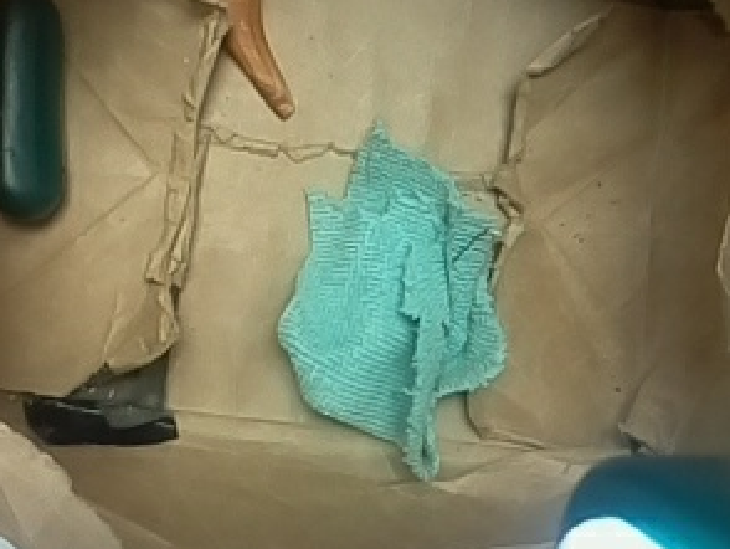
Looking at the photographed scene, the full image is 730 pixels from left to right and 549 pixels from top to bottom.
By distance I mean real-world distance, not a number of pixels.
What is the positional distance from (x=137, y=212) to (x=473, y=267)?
0.108m

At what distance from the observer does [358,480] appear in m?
0.267

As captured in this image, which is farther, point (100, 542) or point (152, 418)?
point (152, 418)

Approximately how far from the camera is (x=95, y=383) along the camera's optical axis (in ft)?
0.847

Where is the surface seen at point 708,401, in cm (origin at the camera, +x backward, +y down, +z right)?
(-24.0, 3.5, 9.4)

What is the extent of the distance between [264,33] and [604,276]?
0.457 ft

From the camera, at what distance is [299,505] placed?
239mm

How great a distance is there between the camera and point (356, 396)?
10.04 inches

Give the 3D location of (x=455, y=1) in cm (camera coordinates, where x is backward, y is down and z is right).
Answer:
(-27.7, -9.0, 3.1)

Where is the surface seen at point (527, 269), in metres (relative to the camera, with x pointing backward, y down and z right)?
(-0.284, -0.002, 0.054)

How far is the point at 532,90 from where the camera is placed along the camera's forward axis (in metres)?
0.274

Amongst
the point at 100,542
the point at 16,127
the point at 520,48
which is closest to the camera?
the point at 100,542

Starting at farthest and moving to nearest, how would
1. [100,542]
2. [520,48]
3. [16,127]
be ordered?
[520,48] > [16,127] > [100,542]

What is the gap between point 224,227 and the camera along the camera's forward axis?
0.268 metres

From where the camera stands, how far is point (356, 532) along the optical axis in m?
0.227

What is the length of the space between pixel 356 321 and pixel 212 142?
7.5 centimetres

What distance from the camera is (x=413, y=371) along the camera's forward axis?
257 mm

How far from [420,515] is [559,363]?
7.4 cm

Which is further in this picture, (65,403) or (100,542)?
(65,403)

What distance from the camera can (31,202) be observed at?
24.0 cm

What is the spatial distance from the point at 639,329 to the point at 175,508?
0.165 m
